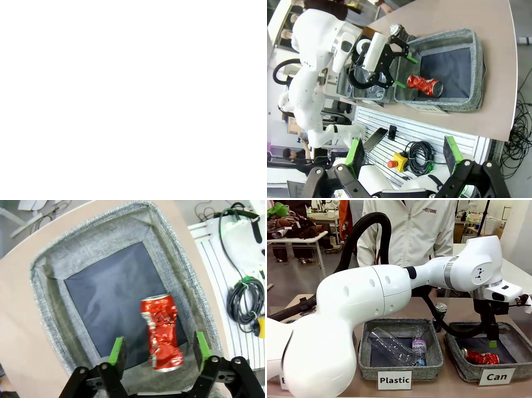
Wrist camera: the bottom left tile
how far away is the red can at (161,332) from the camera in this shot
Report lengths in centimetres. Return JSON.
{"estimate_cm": 21.9}
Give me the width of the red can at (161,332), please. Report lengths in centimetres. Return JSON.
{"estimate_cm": 4.4}
